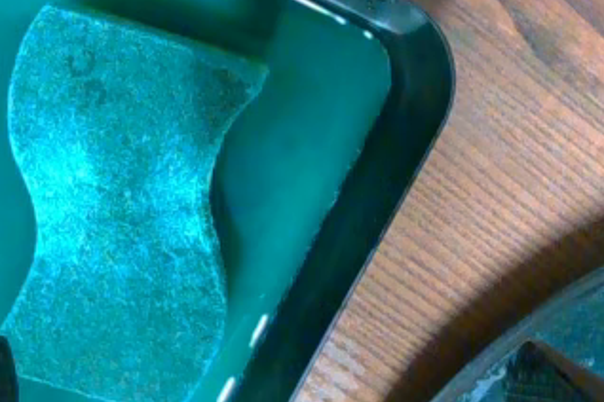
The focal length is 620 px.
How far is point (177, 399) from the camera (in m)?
0.193
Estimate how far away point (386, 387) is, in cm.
22.7
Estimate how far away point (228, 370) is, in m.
0.219
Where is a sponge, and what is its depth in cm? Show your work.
Pixel: (116, 200)
Endpoints: (82, 396), (147, 30)
Size in the image = √((147 − 82)² + (396 − 30)²) = 372 px
Physical size ≈ 11.4 cm
Distance = focal length × physical size ÷ size in the image = 620 × 11.4 ÷ 372 = 19.0 cm
